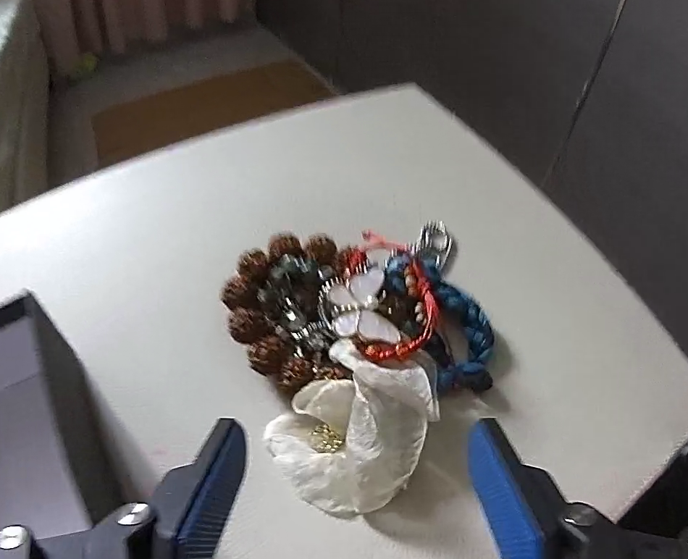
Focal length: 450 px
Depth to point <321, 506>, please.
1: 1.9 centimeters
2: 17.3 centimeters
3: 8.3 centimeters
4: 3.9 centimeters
2
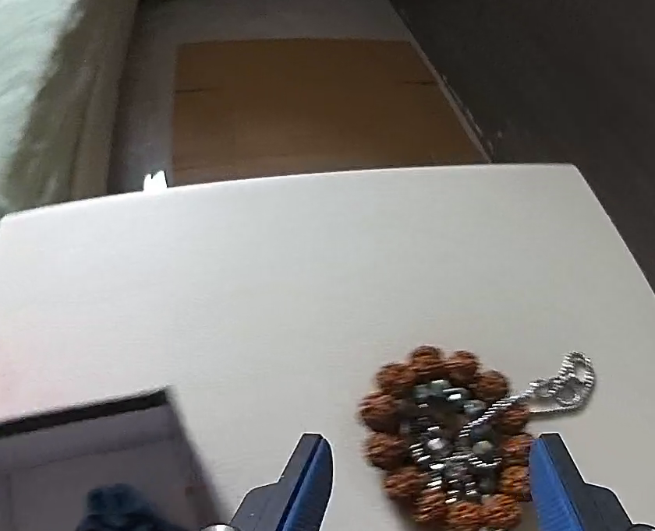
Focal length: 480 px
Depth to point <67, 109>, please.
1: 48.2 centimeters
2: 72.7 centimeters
1
